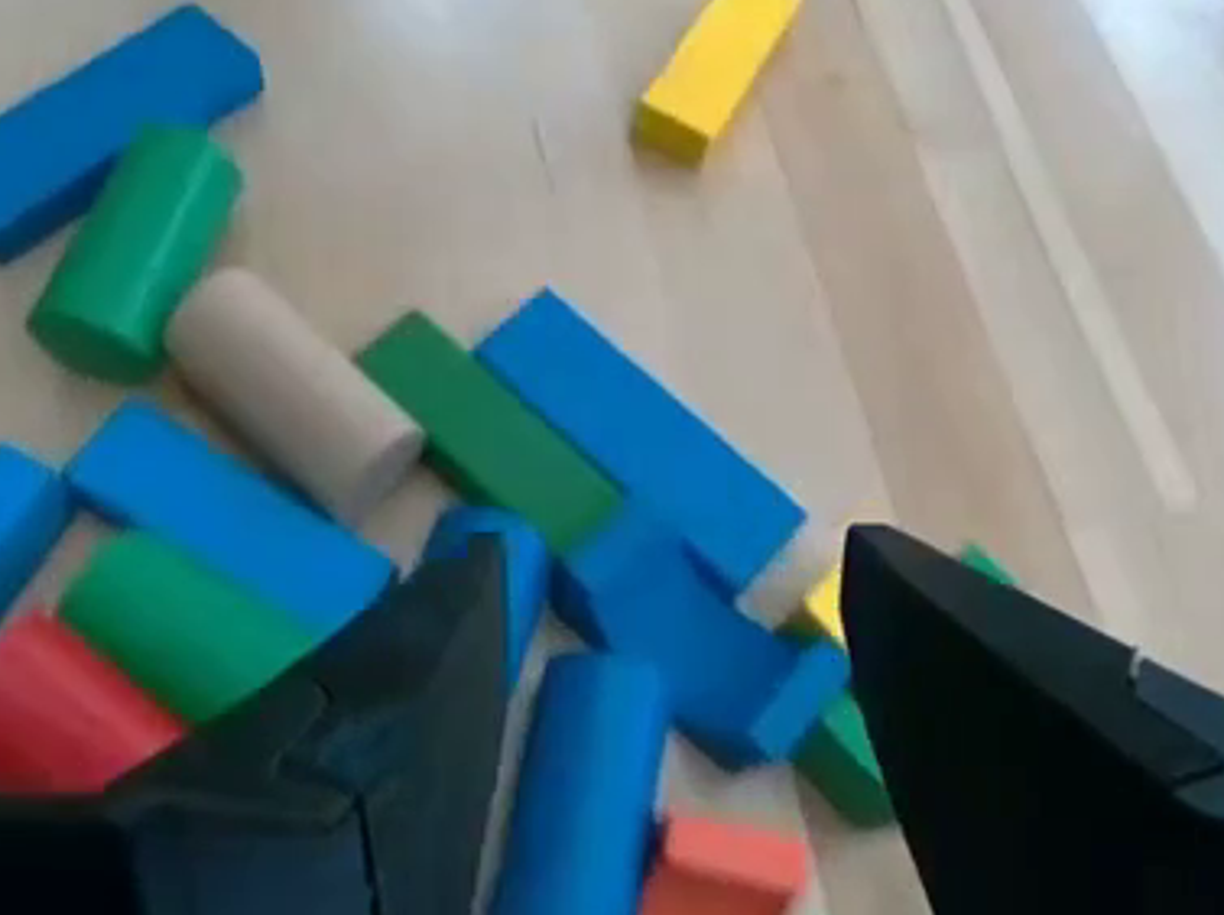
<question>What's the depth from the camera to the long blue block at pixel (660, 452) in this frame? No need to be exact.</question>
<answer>That's 26 centimeters.</answer>
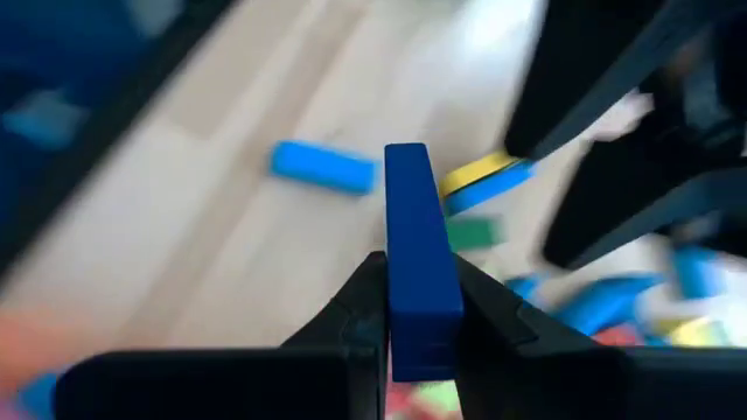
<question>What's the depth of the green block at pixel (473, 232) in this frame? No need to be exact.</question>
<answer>That's 30 centimeters.</answer>
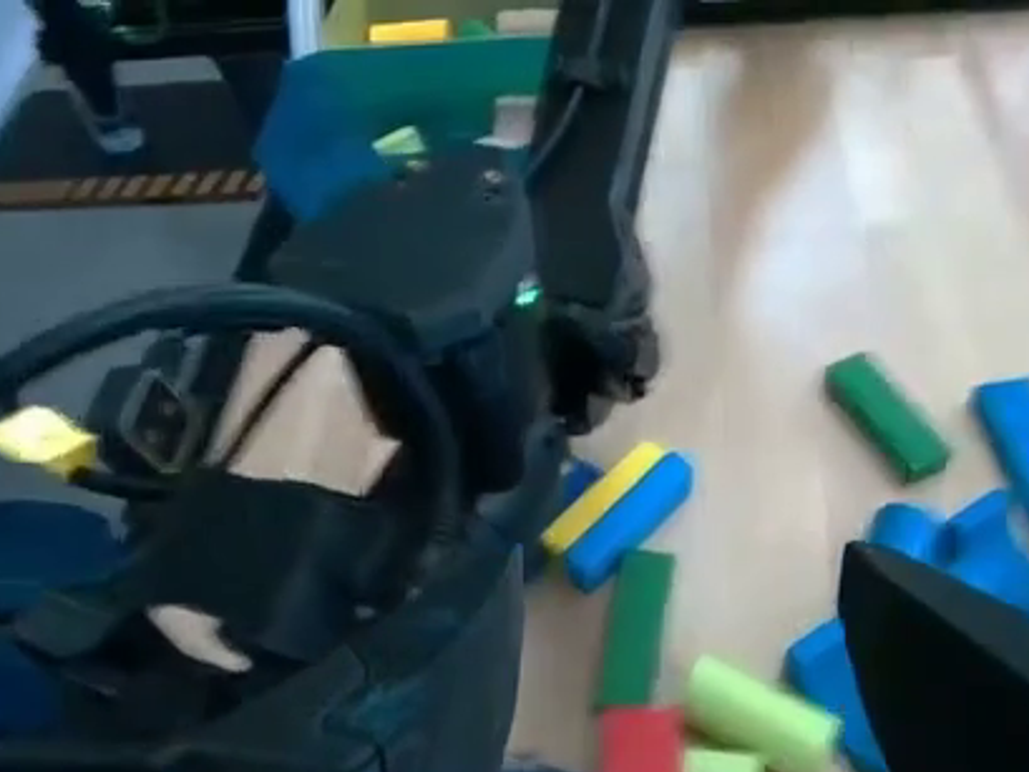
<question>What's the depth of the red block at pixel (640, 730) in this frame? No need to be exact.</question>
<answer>That's 32 centimeters.</answer>
